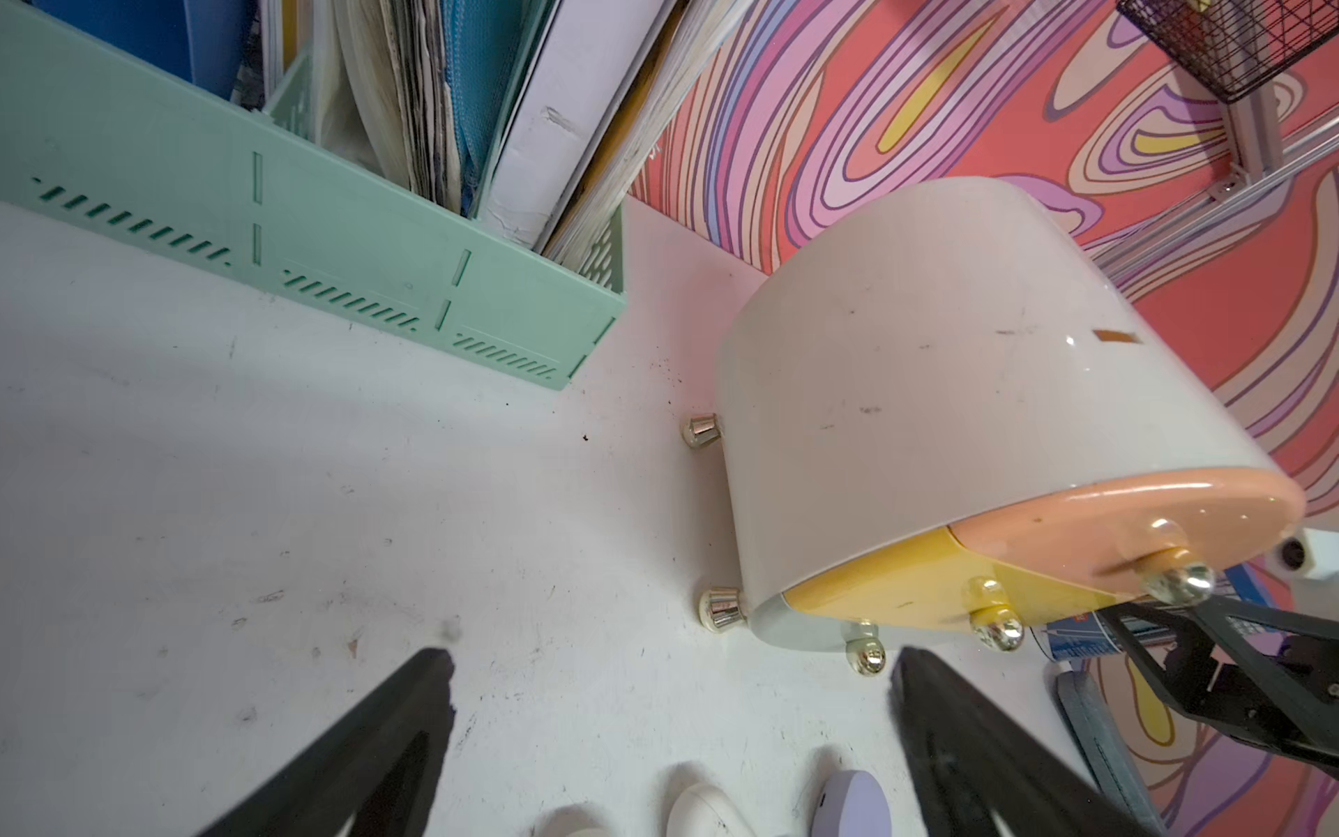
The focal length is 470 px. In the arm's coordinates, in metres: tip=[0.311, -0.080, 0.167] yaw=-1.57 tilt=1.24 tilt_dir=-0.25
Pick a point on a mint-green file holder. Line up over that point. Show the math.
Mint-green file holder: at (132, 155)
Spot straight below the gripper: (451, 750)
Offset right in the image ≈ -0.181 m
Offset up in the image ≈ 0.159 m
Image right, in the arm's axes = (cos(yaw), sin(yaw)) = (cos(-1.57), sin(-1.57)) = (0.001, -1.000)
Image up, in the arm's axes = (-sin(yaw), cos(yaw)) = (1.000, 0.001)
Move = offset right × image right + offset up × image up = -0.181 × (0.001, -1.000) + 0.159 × (1.000, 0.001) = (0.159, 0.181) m
Target = tip + move = (0.311, -0.080) + (0.159, 0.181) = (0.470, 0.101) m
Distance to move = √(0.159² + 0.181²) = 0.241 m
Lined up to begin with (within 0.02 m)? 0.241 ≥ 0.02, so no
